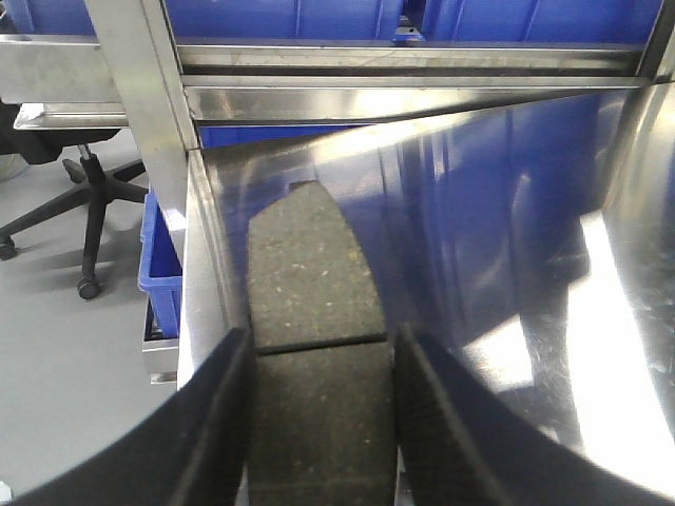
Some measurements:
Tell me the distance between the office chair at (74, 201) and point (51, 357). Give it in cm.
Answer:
It's about 49.5 centimetres.
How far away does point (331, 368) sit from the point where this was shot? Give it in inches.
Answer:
Approximately 4.1 inches.
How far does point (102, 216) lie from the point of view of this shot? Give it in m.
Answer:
Roughly 1.549 metres from the viewpoint.
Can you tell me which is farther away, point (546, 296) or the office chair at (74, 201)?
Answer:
Probably the office chair at (74, 201).
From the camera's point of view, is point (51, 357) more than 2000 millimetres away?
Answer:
No
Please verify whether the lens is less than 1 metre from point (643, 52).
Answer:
Yes
